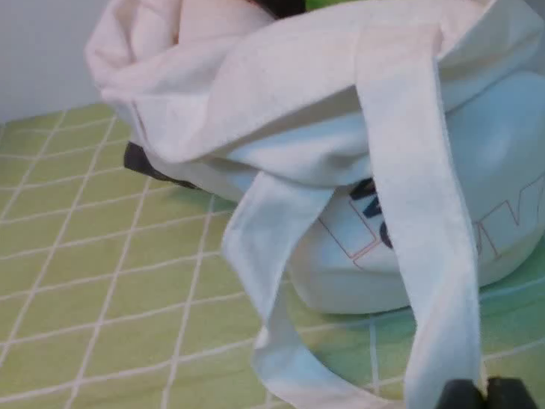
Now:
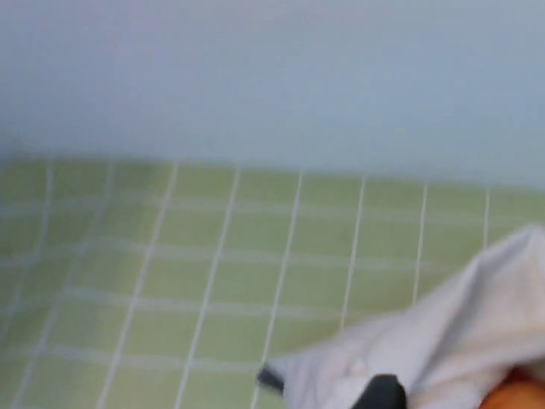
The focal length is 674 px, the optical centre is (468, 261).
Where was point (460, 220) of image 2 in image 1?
hidden
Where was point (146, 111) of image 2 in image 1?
[17, 41]
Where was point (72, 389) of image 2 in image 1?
out of view
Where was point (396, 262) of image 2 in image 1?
hidden
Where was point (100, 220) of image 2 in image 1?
out of view
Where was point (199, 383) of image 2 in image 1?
[79, 224]
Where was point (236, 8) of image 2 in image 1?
out of view
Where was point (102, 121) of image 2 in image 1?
out of view
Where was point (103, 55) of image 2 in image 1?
out of view
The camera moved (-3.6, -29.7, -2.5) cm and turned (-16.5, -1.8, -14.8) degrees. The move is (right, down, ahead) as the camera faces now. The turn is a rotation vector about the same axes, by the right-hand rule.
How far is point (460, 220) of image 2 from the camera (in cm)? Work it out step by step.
Same point in image 1: hidden, so can't triangulate
Estimated depth ≈ 52.6 cm
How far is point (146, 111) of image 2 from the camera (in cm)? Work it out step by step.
Same point in image 1: (17, 41)
Lens distortion: small
With the camera's turn undone = (17, 41) rotated by (16.5, 1.8, 14.8) degrees = (78, -326)
Shift in y = -326 - 111 = -437 px
Pixels from centre = -326 - 261 = -587 px
Depth = (focal length × move down - pixels from centre × move ahead) / shift = (674 × (-29.7) - (-587) × (-2.5)) / (-437) = (-20017.8 - 1467.5) / (-437) = -21485.3 / (-437) = 49.2 cm
